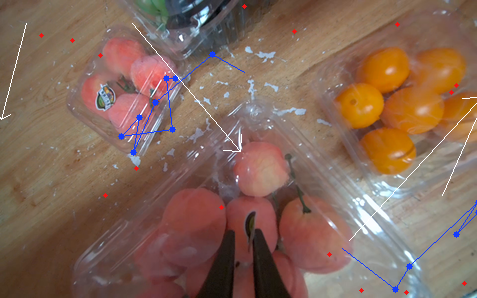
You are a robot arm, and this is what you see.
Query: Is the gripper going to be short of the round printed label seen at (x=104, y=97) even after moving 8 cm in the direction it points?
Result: Yep
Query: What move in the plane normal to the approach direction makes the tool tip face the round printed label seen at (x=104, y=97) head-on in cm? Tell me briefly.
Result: About 13.1 cm to the left and 5.3 cm up.
